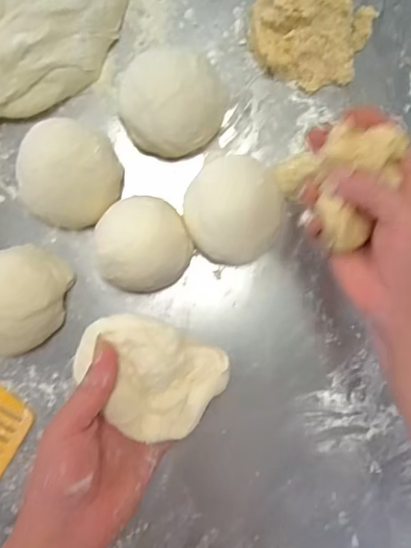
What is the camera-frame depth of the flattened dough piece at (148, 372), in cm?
34.3
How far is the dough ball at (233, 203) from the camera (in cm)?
40.1
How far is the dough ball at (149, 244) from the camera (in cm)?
39.1
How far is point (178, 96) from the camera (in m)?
0.365
